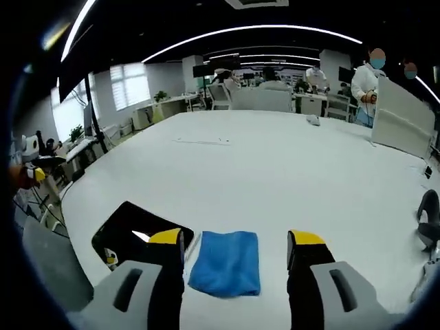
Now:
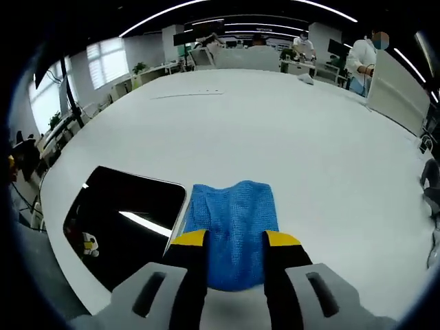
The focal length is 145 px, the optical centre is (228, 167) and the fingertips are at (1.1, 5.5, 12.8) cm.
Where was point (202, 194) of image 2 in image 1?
[208, 238]
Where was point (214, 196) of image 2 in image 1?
[216, 240]
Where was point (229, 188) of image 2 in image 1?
[228, 234]
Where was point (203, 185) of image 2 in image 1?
[209, 232]
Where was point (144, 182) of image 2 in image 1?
[164, 222]
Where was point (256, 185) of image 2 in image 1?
[247, 234]
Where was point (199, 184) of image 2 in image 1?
[206, 231]
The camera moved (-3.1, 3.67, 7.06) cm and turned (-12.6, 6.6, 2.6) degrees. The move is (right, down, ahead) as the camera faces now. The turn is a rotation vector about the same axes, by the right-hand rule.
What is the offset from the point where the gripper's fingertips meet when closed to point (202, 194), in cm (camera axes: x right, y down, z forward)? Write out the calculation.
Same point in image 1: (208, 238)
Lens distortion: too large to triangulate
Estimated depth ≈ 14.0 cm
Right of the camera = (x − centre x) × depth / focal length = (202 − 228) × 14.0 / 145 = -2.5 cm
Down from the camera = (y − centre y) × depth / focal length = (194 − 167) × 14.0 / 145 = 2.6 cm
Offset = (right, down, depth) − fingertips = (-2.5, 2.6, 14.0) − (1.1, 5.5, 12.8) = (-3.6, -2.9, 1.2) cm
Would closing now pinch that exact spot? no
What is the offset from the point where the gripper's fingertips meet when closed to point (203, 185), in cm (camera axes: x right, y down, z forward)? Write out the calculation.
Same point in image 1: (209, 232)
Lens distortion: too large to triangulate
Estimated depth ≈ 15.1 cm
Right of the camera ≈ -2.7 cm
Down from the camera ≈ 2.0 cm
Offset = (right, down, depth) − fingertips = (-2.7, 2.0, 15.1) − (1.1, 5.5, 12.8) = (-3.8, -3.5, 2.3) cm
Would closing now pinch that exact spot? no
